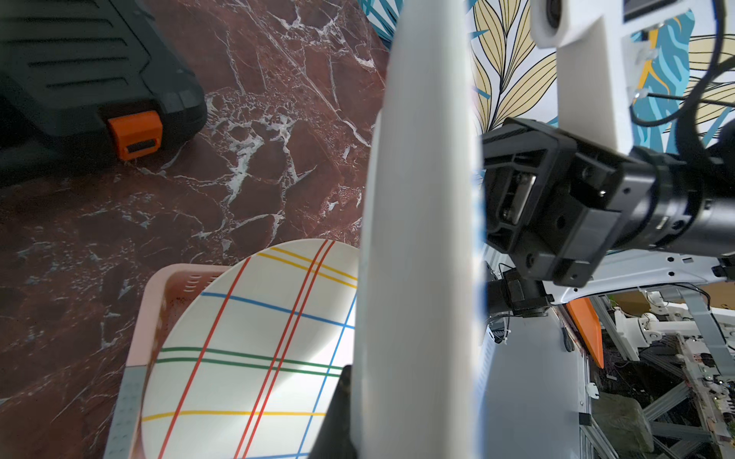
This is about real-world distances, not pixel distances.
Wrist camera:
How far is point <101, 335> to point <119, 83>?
around 19.9 cm
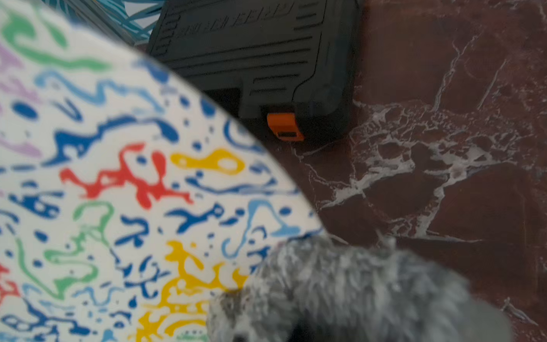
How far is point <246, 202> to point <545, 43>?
around 39.1 cm
